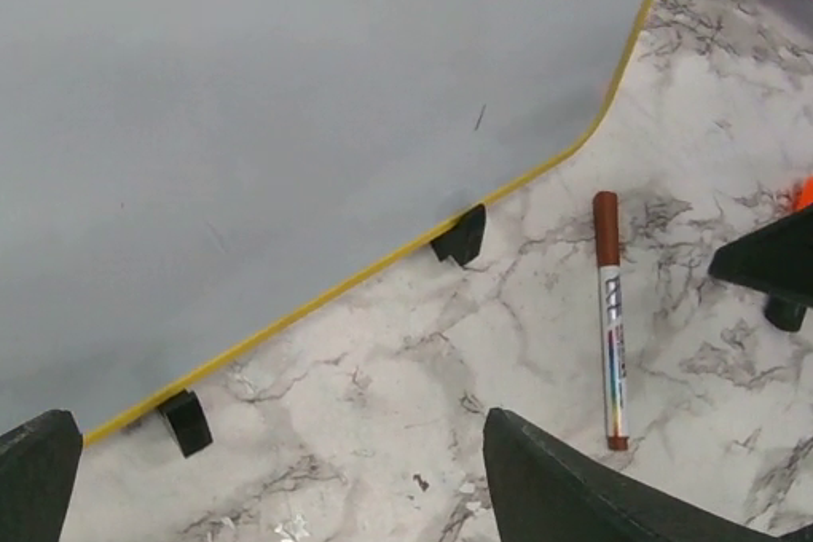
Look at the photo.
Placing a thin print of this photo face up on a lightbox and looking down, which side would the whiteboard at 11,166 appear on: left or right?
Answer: left
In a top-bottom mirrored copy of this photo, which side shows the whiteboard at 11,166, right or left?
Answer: left
